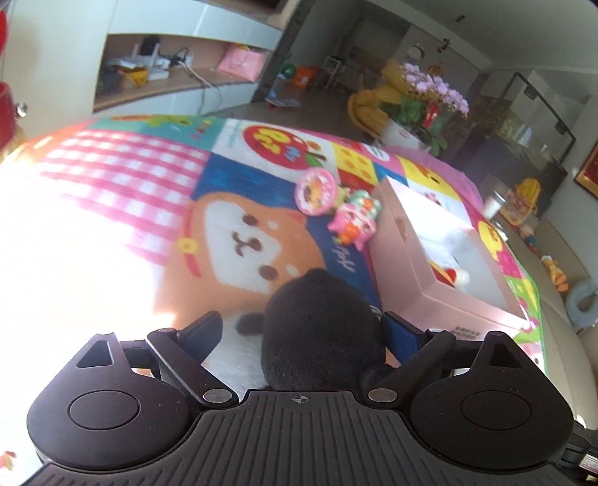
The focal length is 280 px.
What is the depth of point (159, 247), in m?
0.20
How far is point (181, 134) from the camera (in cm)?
32.3
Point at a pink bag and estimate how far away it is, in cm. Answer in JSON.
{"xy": [242, 63], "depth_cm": 179.4}
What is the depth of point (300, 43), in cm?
307.2
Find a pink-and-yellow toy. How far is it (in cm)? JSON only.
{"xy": [354, 223], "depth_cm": 29.6}
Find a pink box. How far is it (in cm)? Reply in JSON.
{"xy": [449, 311], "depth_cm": 22.5}
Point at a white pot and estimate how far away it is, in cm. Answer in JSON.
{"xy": [393, 134], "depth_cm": 120.3}
